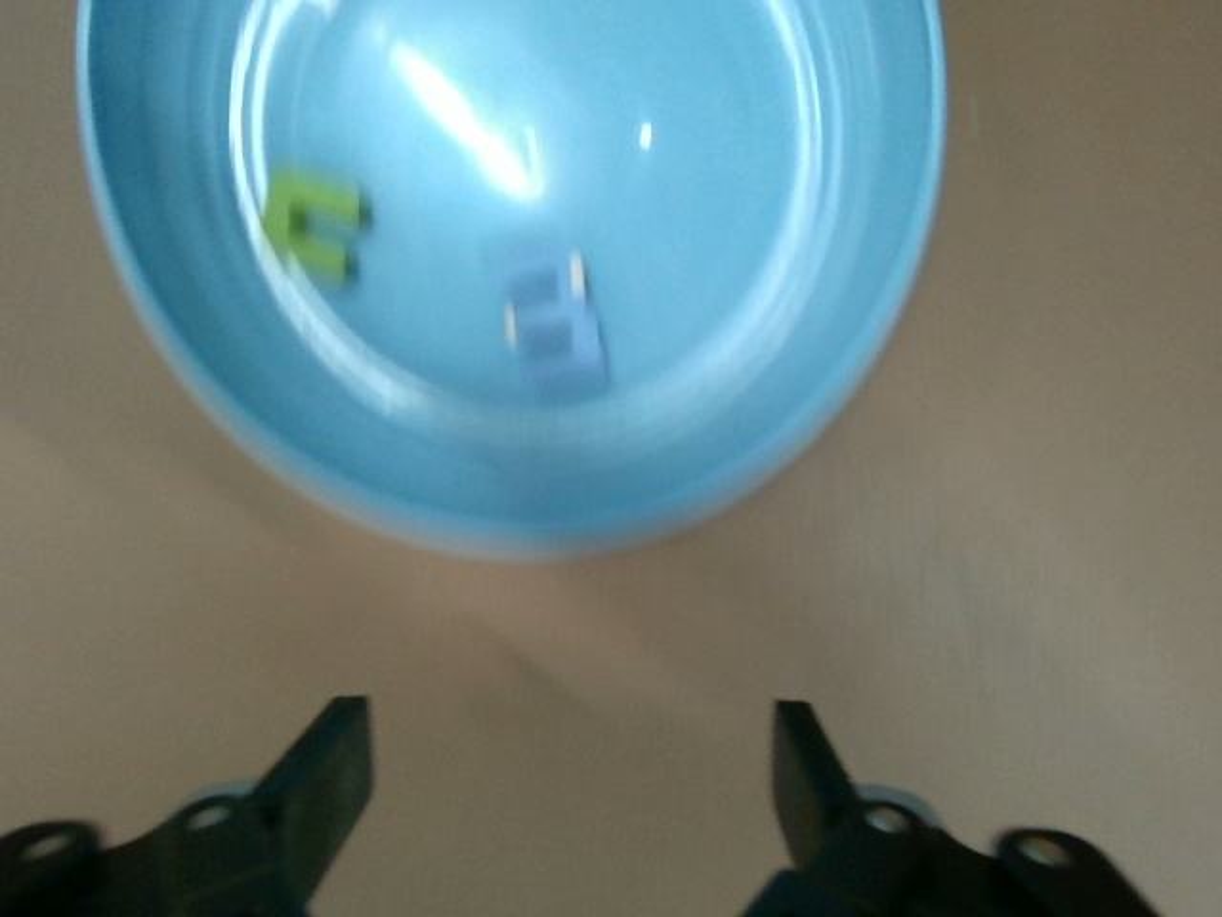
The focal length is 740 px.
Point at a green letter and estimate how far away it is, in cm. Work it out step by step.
Pixel: (283, 214)
Edge pixels: (302, 266), (325, 180)
Size in pixels = √((325 - 302)² + (266 - 180)²) = 89 px
Real size ≈ 2.3 cm
Depth = focal length × real size / size in pixels = 740 × 2.3 / 89 = 19.1 cm
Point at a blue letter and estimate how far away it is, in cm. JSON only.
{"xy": [554, 323], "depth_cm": 20.0}
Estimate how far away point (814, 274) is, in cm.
19.3
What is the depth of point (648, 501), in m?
0.197
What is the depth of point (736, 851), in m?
0.247
